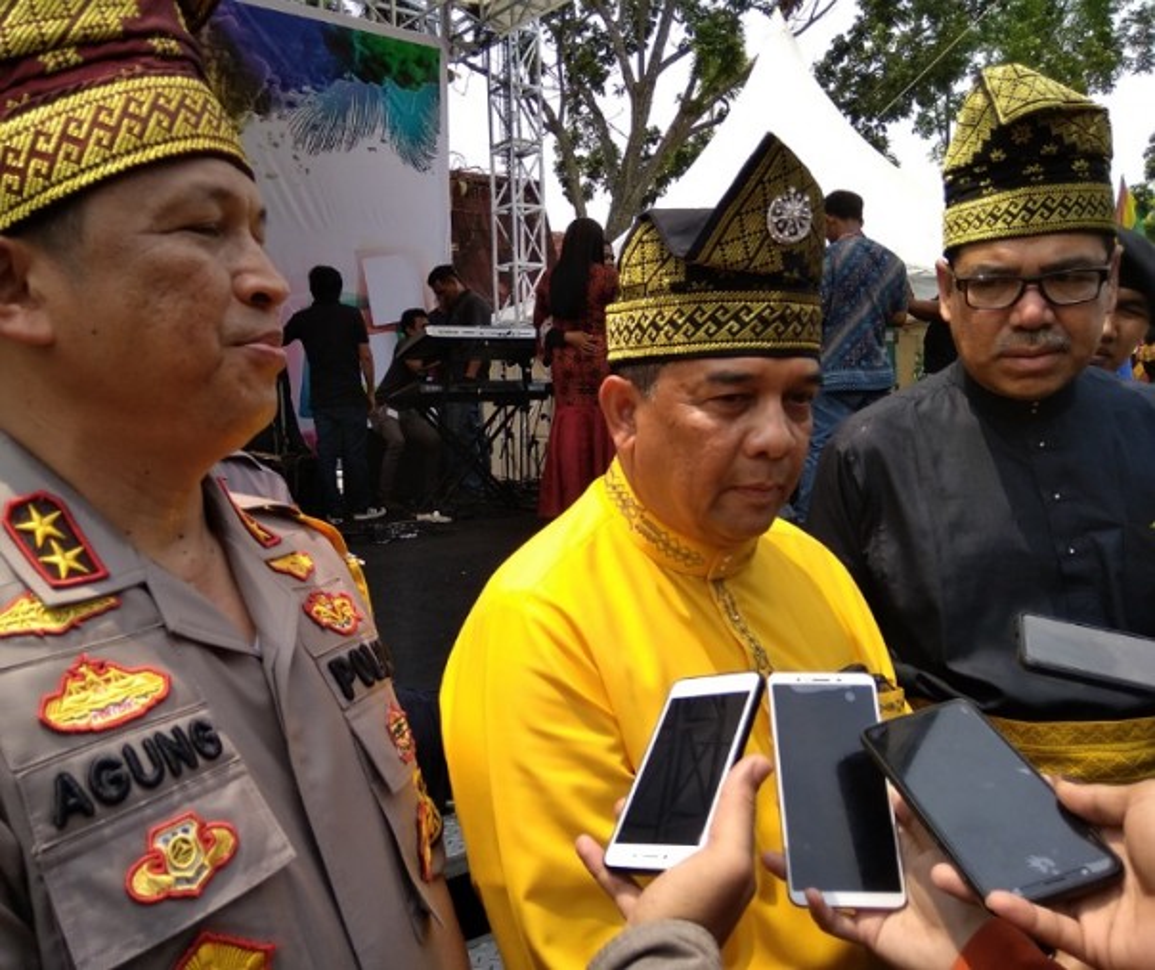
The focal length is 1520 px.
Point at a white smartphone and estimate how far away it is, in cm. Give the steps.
Location: (832, 793)
Edge pixels: (811, 674), (855, 907)
Size in pixels = √((855 − 811)² + (907 − 674)²) = 237 px
Physical size ≈ 15.0 cm
Distance = focal length × physical size / size in pixels = 1520 × 15.0 / 237 = 96.2 cm
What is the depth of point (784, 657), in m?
1.104
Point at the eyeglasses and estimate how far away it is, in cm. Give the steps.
Location: (1045, 282)
Edge pixels: (960, 291), (1106, 280)
Size in pixels = √((1106 − 960)² + (291 − 280)²) = 146 px
Physical size ≈ 11.5 cm
Distance = focal length × physical size / size in pixels = 1520 × 11.5 / 146 = 119.7 cm
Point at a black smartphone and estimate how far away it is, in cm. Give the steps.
Location: (989, 806)
Edge pixels: (882, 722), (1089, 890)
Size in pixels = √((1089 − 882)² + (890 − 722)²) = 267 px
Physical size ≈ 16.8 cm
Distance = focal length × physical size / size in pixels = 1520 × 16.8 / 267 = 95.6 cm
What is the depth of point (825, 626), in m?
1.132
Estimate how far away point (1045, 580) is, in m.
1.193
